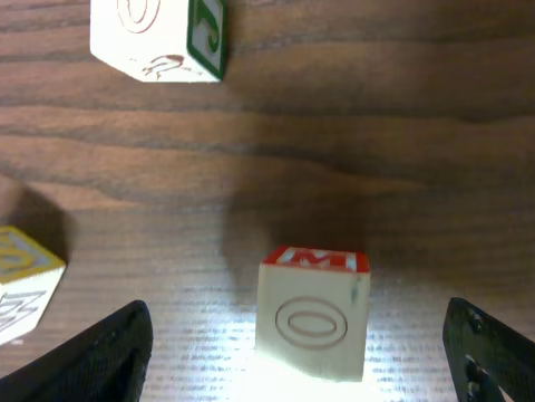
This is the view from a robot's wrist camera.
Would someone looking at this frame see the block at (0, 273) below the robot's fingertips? no
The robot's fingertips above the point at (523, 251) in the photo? no
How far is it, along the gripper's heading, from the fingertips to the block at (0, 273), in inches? 1.0 inches
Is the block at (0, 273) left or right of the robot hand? left
